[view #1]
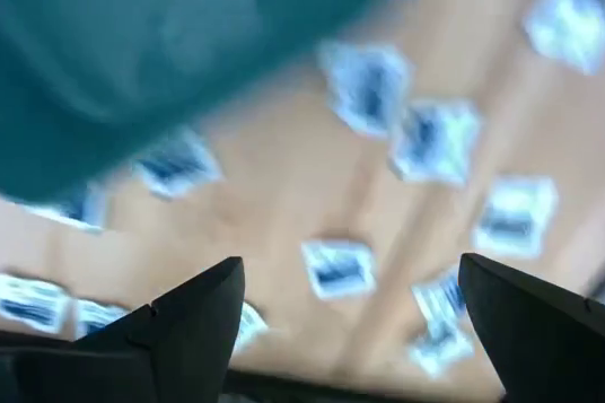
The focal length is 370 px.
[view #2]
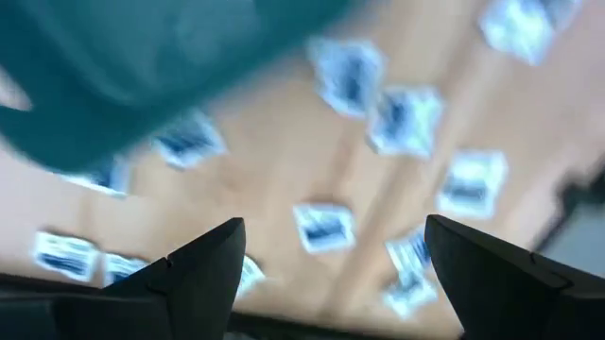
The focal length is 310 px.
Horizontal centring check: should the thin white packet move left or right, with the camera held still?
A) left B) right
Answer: B)
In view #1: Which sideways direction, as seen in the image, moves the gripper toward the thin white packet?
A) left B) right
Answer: A)
